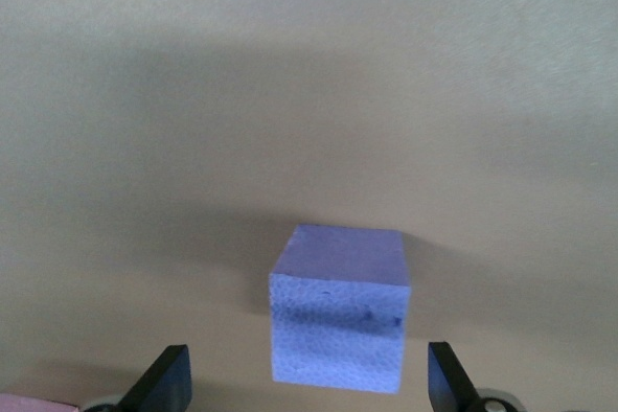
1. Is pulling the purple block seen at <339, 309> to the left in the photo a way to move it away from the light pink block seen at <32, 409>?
no
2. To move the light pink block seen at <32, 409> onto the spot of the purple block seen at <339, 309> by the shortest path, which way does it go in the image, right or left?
right
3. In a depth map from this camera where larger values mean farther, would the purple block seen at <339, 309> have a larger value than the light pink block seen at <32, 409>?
no
